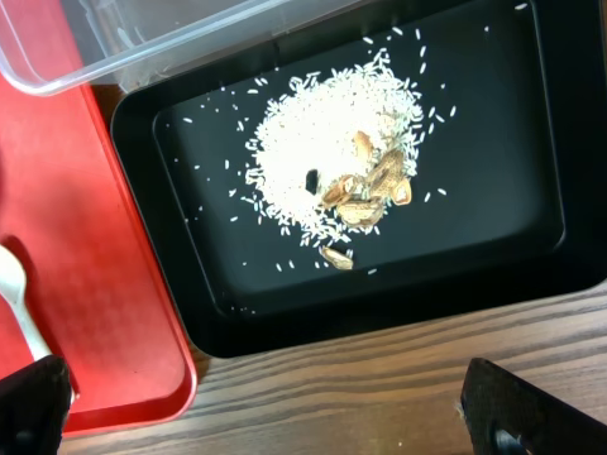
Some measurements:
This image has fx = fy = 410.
From the wrist camera, does the black tray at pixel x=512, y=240 show up left or right of the gripper?
Right
Would the hand remain short of the black tray following a 36 centimeters forward move along its axis? Reply YES or NO.
NO
